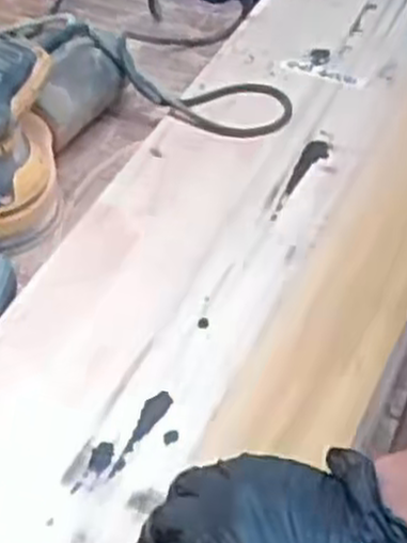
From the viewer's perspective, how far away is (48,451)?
561 millimetres

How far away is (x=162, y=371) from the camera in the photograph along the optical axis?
23.88 inches

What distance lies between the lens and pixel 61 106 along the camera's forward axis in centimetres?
81.2

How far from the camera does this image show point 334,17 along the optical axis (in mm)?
937

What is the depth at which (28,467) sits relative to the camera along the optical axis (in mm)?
553

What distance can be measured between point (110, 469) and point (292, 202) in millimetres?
295

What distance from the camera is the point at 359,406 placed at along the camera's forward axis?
46.8 centimetres

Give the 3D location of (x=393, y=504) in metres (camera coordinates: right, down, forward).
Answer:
(0.088, 0.108, 0.387)

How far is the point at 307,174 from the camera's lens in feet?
2.477

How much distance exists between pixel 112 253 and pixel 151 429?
0.589ft

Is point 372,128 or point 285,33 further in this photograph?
point 285,33

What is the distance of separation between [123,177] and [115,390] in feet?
0.742

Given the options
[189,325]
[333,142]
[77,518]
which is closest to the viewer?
[77,518]

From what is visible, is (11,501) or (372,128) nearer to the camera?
(11,501)

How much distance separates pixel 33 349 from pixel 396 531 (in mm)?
319

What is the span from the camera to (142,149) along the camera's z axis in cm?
78.4

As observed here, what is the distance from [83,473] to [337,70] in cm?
50.4

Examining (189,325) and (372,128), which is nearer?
(189,325)

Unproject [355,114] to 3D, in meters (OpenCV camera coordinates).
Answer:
(0.145, -0.149, 0.831)

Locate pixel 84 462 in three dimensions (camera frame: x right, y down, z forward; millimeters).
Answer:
(-79, 127, 556)

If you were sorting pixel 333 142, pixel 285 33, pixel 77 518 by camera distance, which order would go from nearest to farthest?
1. pixel 77 518
2. pixel 333 142
3. pixel 285 33

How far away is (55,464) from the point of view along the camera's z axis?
0.556 metres

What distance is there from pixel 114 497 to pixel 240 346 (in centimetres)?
15.4
